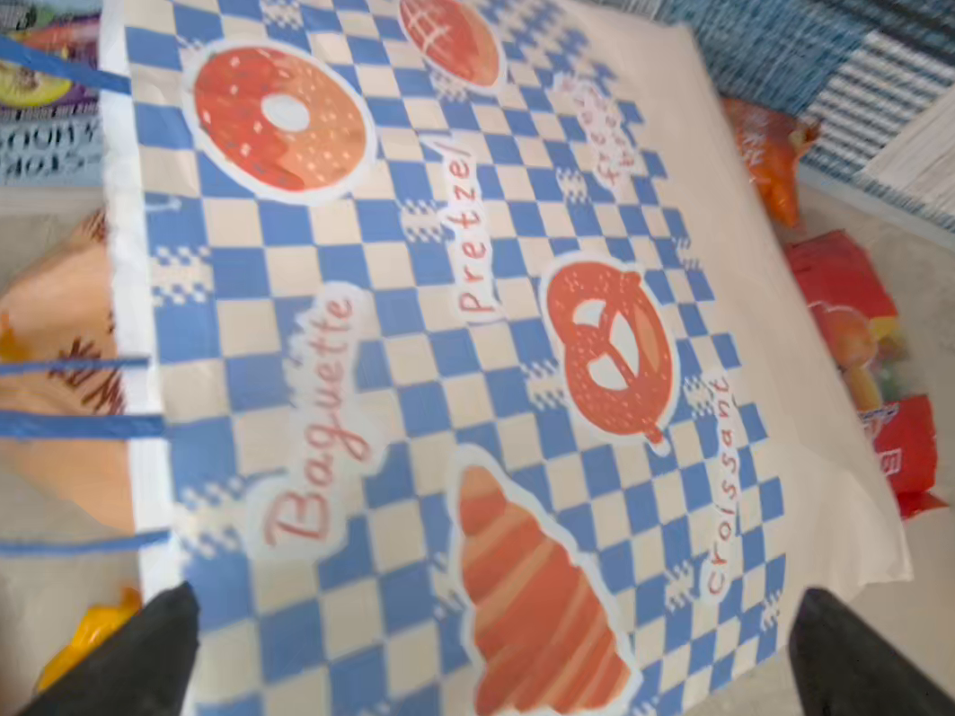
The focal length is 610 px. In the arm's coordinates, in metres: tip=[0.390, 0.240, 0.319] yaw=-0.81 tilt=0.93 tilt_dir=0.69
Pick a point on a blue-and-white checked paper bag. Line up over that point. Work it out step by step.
Blue-and-white checked paper bag: at (472, 440)
Going straight down, the gripper lands at: (463, 621)
Offset right in the picture ≈ 0.002 m
Offset up in the picture ≈ 0.043 m
Picture right, in the arm's axes = (cos(yaw), sin(yaw)) = (cos(-0.81), sin(-0.81)) = (0.689, -0.724)
Picture up, in the arm's axes = (-sin(yaw), cos(yaw)) = (0.724, 0.689)
Move = offset right · picture right + offset up · picture up = 0.002 · (0.689, -0.724) + 0.043 · (0.724, 0.689) = (0.033, 0.028) m
Target = tip + move = (0.390, 0.240) + (0.033, 0.028) = (0.423, 0.268) m
Distance to move = √(0.033² + 0.028²) = 0.043 m
Lined up already (within 0.02 m)? 0.043 ≥ 0.02, so no
